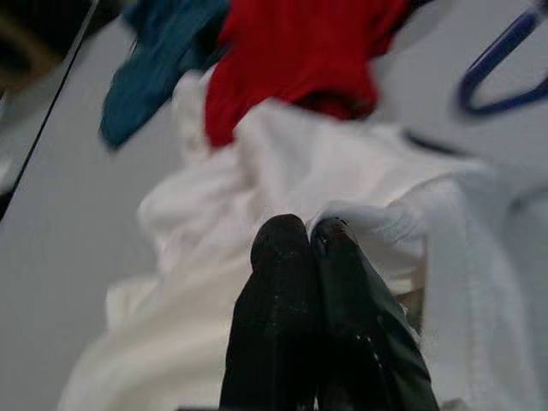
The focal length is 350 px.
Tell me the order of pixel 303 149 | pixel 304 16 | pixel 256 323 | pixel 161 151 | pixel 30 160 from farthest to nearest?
pixel 30 160
pixel 161 151
pixel 304 16
pixel 303 149
pixel 256 323

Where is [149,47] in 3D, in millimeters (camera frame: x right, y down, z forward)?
(-185, -238, 511)

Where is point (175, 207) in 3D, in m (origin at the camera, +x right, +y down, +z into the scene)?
(-0.086, -0.001, 0.301)

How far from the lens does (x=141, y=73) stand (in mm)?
488

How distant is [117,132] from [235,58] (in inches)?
9.11

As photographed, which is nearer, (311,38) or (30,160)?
(311,38)

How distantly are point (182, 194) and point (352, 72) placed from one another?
0.560 ft

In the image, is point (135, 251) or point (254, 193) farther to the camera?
point (135, 251)

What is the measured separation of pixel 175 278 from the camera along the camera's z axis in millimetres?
257

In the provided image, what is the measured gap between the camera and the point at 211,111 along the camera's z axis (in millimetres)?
335

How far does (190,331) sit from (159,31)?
17.37 inches

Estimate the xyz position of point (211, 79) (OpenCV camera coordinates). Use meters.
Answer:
(-0.062, -0.127, 0.341)

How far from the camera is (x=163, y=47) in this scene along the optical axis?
459 mm

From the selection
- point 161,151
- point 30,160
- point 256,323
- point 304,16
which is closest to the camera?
point 256,323

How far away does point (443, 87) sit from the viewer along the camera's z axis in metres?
0.26

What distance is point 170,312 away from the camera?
0.24 metres

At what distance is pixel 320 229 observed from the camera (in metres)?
0.08

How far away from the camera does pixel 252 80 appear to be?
0.996 ft

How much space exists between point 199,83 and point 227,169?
135 millimetres

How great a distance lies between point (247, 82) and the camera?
307mm

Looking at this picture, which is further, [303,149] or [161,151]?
[161,151]

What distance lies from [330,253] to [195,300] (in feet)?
0.60

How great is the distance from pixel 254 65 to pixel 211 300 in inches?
7.88
